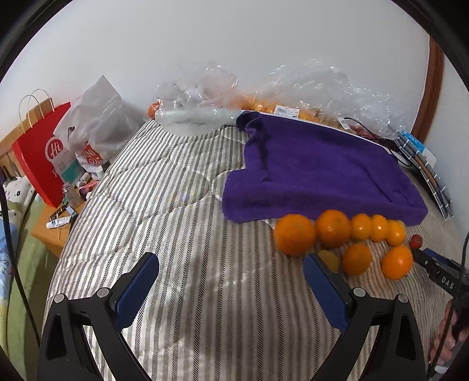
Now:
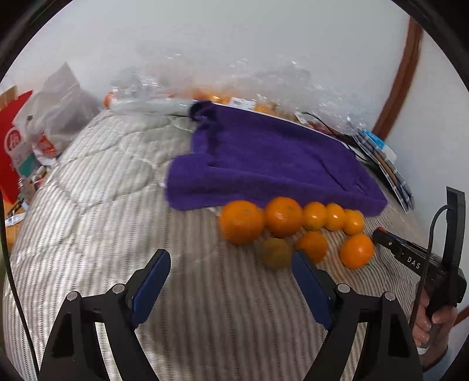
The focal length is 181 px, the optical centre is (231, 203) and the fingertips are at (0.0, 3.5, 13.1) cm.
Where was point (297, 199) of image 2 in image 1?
[345, 211]
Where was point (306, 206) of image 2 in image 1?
[353, 218]
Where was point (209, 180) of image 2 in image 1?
[264, 194]
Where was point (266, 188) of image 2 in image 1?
[317, 201]
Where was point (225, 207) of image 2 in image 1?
[279, 219]
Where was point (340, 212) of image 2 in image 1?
[384, 223]
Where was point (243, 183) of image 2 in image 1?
[295, 196]
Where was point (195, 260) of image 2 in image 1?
[251, 270]
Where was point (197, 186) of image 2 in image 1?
[252, 200]
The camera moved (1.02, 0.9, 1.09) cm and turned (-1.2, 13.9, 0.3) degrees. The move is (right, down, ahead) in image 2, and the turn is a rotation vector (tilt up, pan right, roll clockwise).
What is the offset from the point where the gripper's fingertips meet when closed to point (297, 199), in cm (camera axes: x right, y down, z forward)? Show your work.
Same point in image 1: (345, 211)
Lens distortion: too large to triangulate
Estimated depth ≈ 19.3 cm
Right of the camera ≈ 7.3 cm
Down from the camera ≈ -0.4 cm
Offset = (right, down, depth) - fingertips = (7.3, -0.4, 19.3) - (0.0, 3.5, 13.1) = (7.3, -3.9, 6.2) cm
Between the fingers? no
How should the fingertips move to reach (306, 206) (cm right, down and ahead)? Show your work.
Same point in image 1: (353, 218)
Lens distortion: too large to triangulate
Estimated depth ≈ 19.1 cm
Right of the camera ≈ 8.4 cm
Down from the camera ≈ 0.4 cm
Offset = (right, down, depth) - fingertips = (8.4, 0.4, 19.1) - (0.0, 3.5, 13.1) = (8.4, -3.1, 6.0) cm
Between the fingers? no
